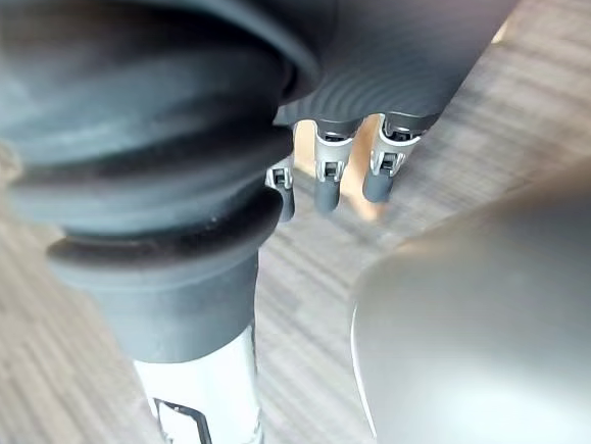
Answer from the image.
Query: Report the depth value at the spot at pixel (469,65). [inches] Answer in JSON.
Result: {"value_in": 3.7}
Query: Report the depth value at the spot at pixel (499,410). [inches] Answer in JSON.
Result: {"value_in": 2.5}
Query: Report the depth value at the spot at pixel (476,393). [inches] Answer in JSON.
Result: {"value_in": 2.6}
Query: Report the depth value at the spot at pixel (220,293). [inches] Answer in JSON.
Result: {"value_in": 2.5}
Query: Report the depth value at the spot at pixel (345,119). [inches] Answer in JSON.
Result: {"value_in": 4.3}
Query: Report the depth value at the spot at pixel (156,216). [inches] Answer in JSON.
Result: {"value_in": 1.9}
